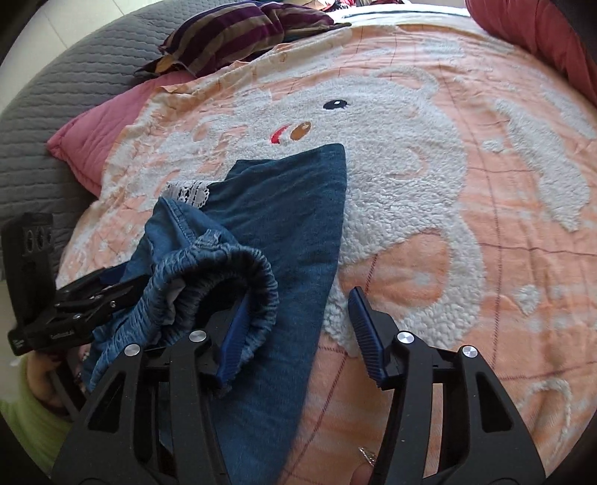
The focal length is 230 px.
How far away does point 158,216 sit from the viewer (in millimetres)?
169

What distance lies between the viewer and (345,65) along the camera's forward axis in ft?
0.994

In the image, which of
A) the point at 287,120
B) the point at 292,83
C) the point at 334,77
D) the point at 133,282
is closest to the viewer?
the point at 133,282

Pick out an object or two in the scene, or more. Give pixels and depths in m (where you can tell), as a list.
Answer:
- striped pillow [238,33]
- green sleeve [26,410]
- pink pillow [100,137]
- puckered elastic waistband [223,269]: 0.103 m
- pants [298,208]: 0.135 m
- grey quilted headboard [56,86]

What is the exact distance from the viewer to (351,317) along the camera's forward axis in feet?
0.341

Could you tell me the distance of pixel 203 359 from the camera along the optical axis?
0.065 metres

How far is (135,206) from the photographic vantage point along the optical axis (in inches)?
12.15

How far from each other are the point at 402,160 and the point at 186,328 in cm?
18.2

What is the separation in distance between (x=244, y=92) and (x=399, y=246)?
432 mm

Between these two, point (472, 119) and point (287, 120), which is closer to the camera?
point (472, 119)

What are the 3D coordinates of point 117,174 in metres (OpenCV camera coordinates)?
(-0.419, -0.149, 0.397)

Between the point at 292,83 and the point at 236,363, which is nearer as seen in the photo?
the point at 236,363

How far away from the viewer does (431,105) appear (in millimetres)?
186

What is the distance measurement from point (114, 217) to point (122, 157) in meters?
0.191

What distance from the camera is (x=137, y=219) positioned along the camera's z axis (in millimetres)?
279

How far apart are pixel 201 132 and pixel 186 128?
0.091m

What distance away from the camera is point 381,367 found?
63mm

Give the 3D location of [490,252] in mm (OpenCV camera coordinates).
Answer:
(111, 8, 98)
